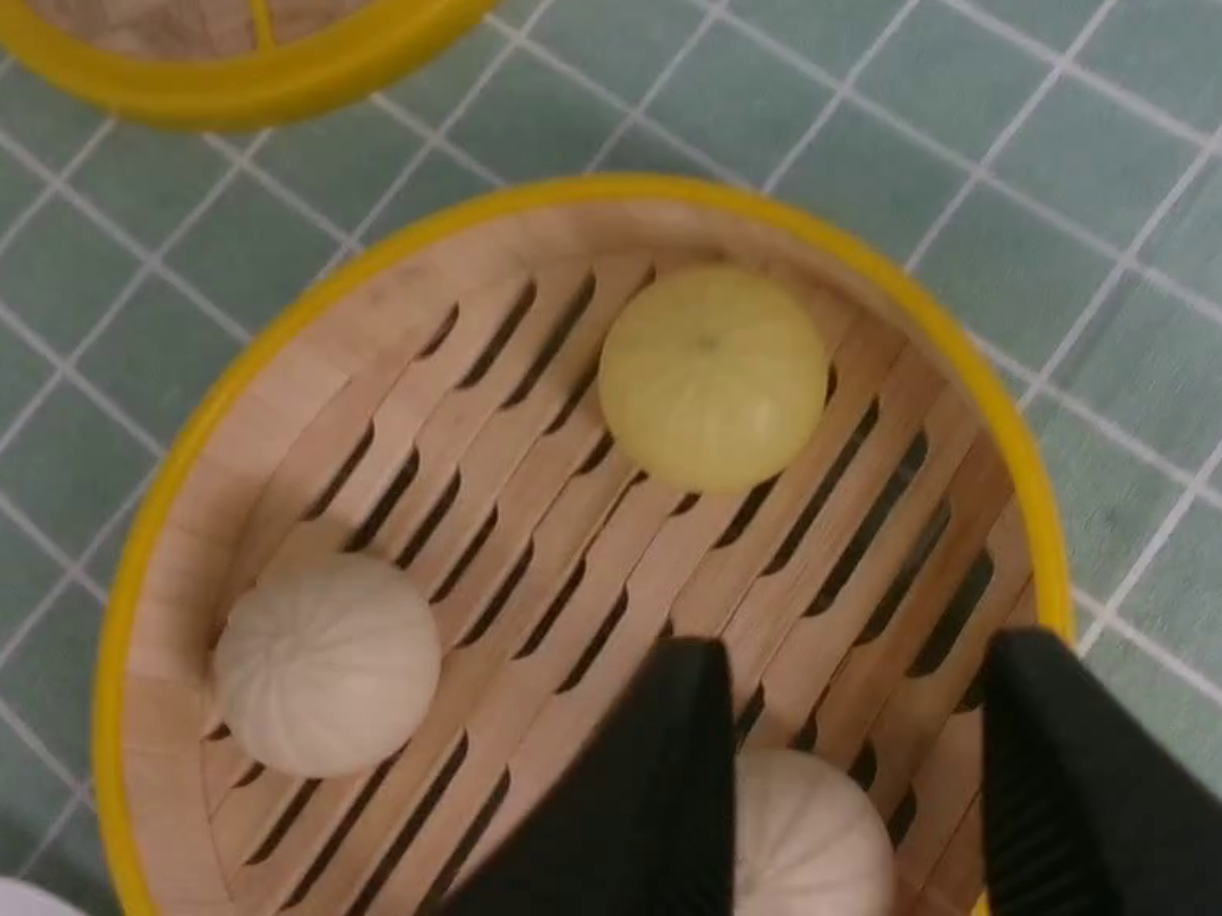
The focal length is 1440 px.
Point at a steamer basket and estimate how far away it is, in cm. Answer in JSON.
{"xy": [395, 435], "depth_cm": 38.6}
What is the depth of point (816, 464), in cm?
36.3
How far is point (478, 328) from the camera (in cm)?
39.1
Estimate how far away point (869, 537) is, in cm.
35.9
